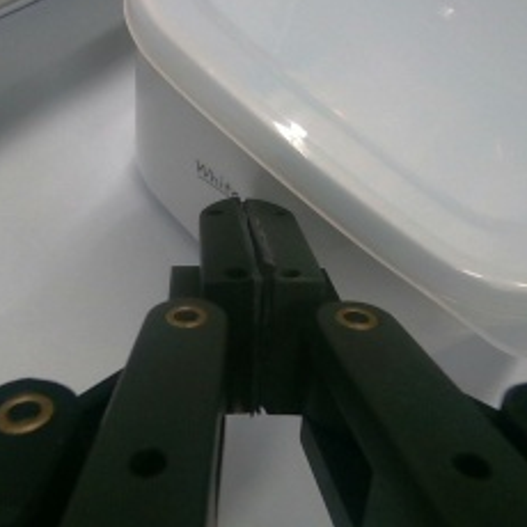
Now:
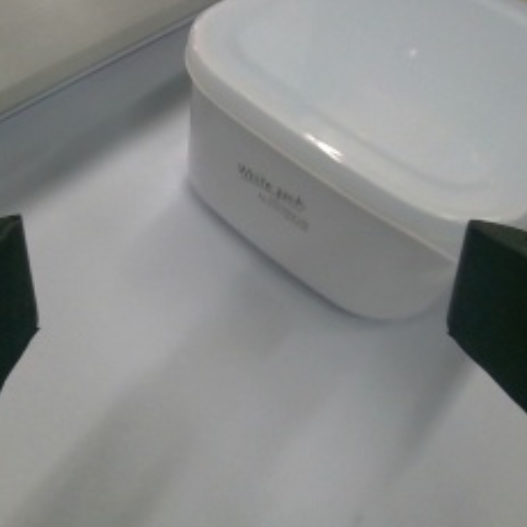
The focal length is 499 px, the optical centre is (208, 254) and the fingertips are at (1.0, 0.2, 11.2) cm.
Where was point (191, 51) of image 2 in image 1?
out of view
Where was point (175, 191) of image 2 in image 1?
[121, 176]
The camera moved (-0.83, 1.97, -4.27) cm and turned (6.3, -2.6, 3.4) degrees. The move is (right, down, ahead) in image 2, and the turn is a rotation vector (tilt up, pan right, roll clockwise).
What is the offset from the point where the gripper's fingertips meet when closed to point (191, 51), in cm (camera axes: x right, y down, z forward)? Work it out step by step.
In image 1: out of view, so can't triangulate
Estimated depth ≈ 14.4 cm
Right of the camera = (x − centre x) × depth / focal length = (191 − 208) × 14.4 / 499 = -0.5 cm
Down from the camera = (y − centre y) × depth / focal length = (51 − 254) × 14.4 / 499 = -5.9 cm
From the fingertips = (right, down, depth) − fingertips = (-0.5, -5.9, 14.4) − (1.0, 0.2, 11.2) = (-1.5, -6.1, 3.2) cm
Would closing now pinch that exact spot? no
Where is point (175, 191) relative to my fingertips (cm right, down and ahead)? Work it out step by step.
In image 1: (121, 176)
Lens distortion: small
Without the rotation = (121, 176) rotated by (-6.3, 2.6, -3.4) degrees = (142, 236)
Parallax in y = 236 − 191 = 45 px
Pixels from centre = 236 − 254 = -18 px
Depth = (focal length × move down − pixels from centre × move ahead) / parallax = (499 × 1.97 − (-18) × (-4.27)) / 45 = (983.03 − 76.86) / 45 = 906.17 / 45 = 20.1 cm
Right of the camera = (x − centre x) × depth / focal length = (175 − 208) × 20.1 / 499 = -1.3 cm
Down from the camera = (y − centre y) × depth / focal length = (191 − 254) × 20.1 / 499 = -2.5 cm
From the fingertips = (right, down, depth) − fingertips = (-1.3, -2.5, 20.1) − (1.0, 0.2, 11.2) = (-2.3, -2.7, 8.9) cm
Would closing now pinch that exact spot? no
